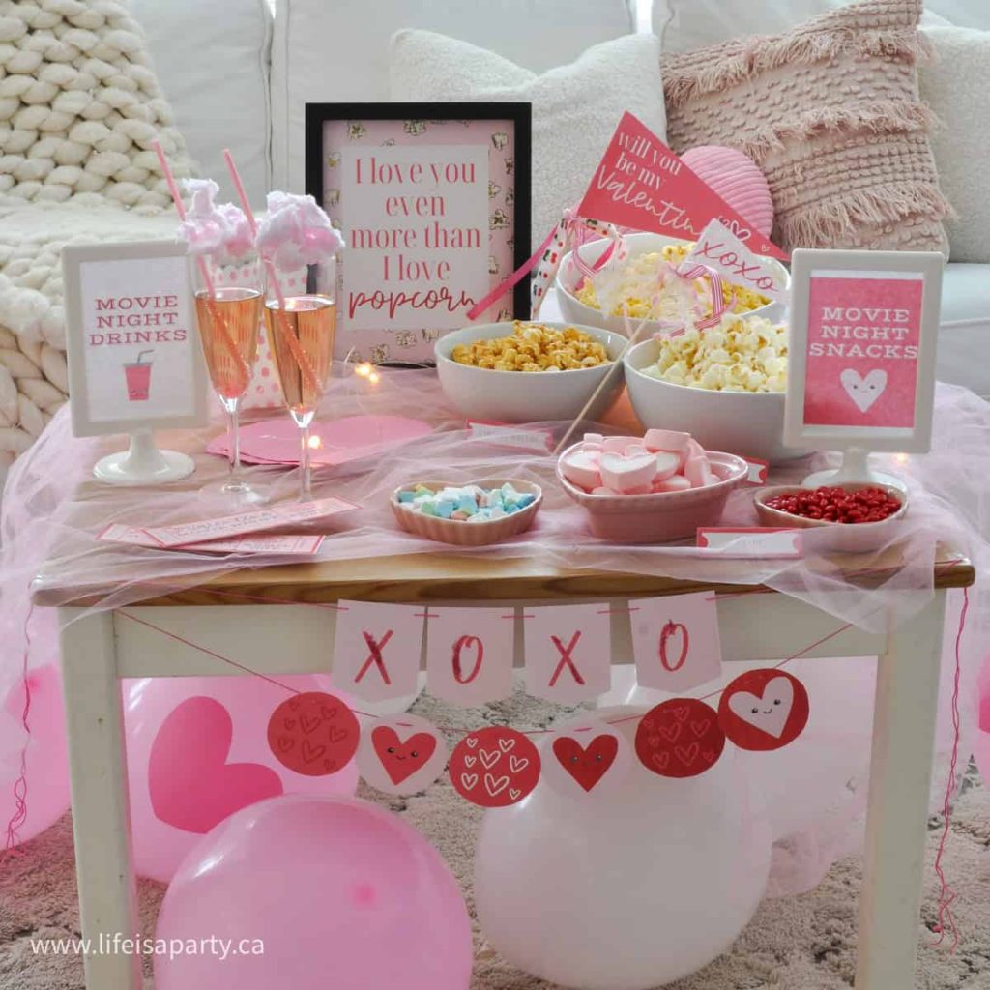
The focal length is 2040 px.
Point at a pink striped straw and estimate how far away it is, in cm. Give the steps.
Pixel: (203, 272)
Opposite edges: (156, 140), (247, 388)
Span in pixels = √((247 − 156)² + (388 − 140)²) = 264 px
Actual span ≈ 21.8 cm
Distance from the camera = focal length × actual span ÷ span in pixels = 2040 × 21.8 ÷ 264 = 168.5 cm
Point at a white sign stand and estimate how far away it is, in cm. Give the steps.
Pixel: (133, 354)
Opposite edges: (122, 245), (146, 484)
Span in pixels = √((146 − 122)² + (484 − 245)²) = 240 px
Actual span ≈ 20.7 cm
Distance from the camera = focal length × actual span ÷ span in pixels = 2040 × 20.7 ÷ 240 = 175.9 cm
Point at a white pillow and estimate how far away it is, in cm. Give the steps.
Pixel: (552, 98)
Opposite edges: (393, 67), (665, 131)
Span in pixels = √((665 − 393)² + (131 − 67)²) = 279 px
Actual span ≈ 40.8 cm
Distance from the camera = focal length × actual span ÷ span in pixels = 2040 × 40.8 ÷ 279 = 298.3 cm
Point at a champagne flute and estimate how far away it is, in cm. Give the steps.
Pixel: (230, 357)
Opposite edges: (228, 270), (238, 503)
Span in pixels = √((238 − 228)² + (503 − 270)²) = 233 px
Actual span ≈ 19.4 cm
Distance from the camera = focal length × actual span ÷ span in pixels = 2040 × 19.4 ÷ 233 = 169.9 cm
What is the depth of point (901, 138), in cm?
291.9
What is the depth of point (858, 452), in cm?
170.9
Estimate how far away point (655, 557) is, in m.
1.609
